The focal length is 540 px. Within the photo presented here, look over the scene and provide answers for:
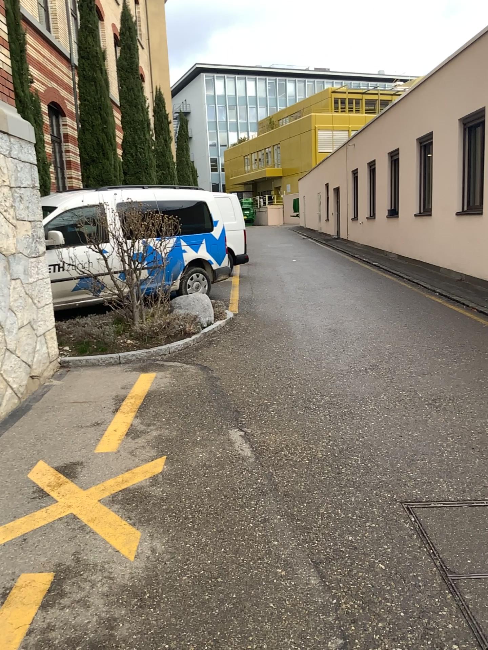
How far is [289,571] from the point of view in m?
2.30

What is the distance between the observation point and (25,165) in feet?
15.1

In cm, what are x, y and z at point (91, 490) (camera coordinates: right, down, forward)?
(-79, 90, 282)

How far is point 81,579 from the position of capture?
2279 mm

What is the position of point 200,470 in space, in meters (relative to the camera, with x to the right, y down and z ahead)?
(-0.25, 0.91, 3.22)

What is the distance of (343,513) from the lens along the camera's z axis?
2.73m

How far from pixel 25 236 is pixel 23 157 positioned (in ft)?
2.17

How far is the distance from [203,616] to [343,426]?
195 cm

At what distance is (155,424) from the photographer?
12.8ft

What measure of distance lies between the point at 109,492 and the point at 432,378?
122 inches

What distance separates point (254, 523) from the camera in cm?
266

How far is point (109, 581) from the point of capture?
2260 millimetres

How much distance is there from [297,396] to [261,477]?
4.32ft

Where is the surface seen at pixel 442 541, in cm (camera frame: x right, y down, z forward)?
(91, 102, 248)

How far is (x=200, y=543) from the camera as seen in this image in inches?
98.7

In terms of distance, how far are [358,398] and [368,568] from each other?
81.7 inches

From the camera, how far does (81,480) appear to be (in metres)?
3.11

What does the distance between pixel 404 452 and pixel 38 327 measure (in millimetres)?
3233
